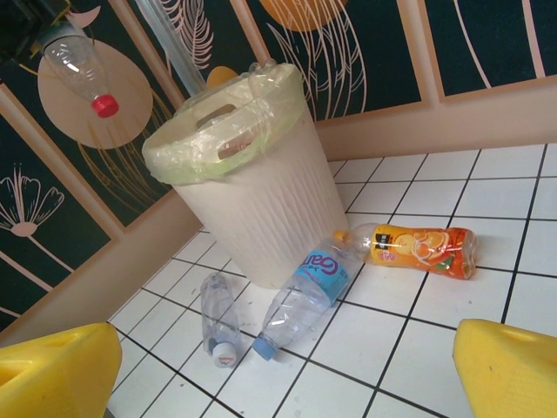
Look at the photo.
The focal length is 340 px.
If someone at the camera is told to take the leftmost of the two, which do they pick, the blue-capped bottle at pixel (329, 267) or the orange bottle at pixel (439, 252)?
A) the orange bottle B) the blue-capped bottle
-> B
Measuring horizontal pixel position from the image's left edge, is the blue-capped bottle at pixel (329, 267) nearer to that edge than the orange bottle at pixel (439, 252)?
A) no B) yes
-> B
